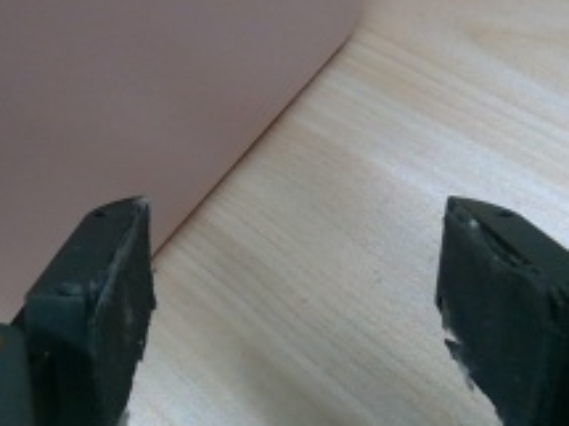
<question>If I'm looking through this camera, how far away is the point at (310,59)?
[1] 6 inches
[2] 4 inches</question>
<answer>1</answer>
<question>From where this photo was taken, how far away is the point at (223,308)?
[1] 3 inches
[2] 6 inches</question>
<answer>2</answer>
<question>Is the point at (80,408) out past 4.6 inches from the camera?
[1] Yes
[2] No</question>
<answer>2</answer>
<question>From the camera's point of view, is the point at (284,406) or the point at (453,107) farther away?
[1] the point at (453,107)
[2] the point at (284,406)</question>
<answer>1</answer>
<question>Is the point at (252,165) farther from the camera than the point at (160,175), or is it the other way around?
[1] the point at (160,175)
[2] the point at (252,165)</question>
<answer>2</answer>
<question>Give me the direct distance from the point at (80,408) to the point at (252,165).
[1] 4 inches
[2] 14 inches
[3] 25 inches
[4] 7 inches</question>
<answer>1</answer>
